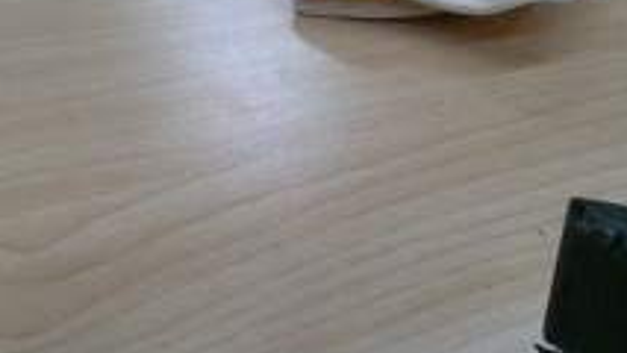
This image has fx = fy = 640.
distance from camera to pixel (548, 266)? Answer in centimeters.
15.7 cm
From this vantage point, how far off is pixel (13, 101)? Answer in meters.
0.189 m
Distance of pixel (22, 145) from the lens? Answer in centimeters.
17.5 cm
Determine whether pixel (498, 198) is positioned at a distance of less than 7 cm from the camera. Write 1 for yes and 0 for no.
0
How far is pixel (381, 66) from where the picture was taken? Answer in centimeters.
21.1 cm
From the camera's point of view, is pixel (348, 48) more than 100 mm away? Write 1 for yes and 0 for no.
1
